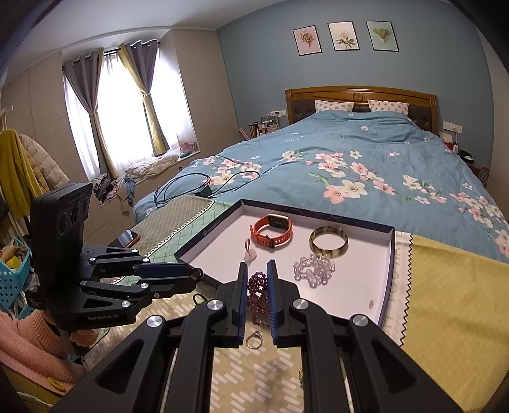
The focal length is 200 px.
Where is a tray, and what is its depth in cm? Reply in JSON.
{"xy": [358, 287], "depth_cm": 21.4}
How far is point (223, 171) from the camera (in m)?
1.004
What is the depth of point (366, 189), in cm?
52.9
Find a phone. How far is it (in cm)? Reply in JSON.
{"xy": [129, 237], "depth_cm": 40.7}
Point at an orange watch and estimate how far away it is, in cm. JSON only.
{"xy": [278, 221], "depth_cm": 33.8}
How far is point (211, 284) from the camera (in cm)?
25.5
